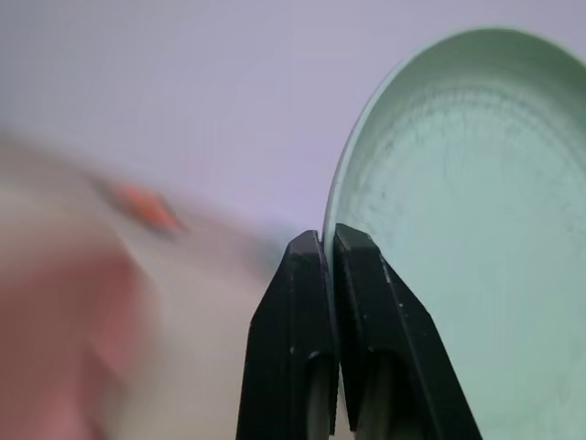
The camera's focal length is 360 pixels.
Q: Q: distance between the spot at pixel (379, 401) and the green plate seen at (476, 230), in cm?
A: 9.4 cm.
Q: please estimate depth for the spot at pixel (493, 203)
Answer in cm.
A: 14.3 cm.
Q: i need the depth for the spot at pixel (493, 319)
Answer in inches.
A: 5.2 in.
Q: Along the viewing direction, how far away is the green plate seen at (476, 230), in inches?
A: 5.3 in.
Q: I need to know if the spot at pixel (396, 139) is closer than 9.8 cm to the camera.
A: No.
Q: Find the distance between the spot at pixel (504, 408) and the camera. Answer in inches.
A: 5.1 in.
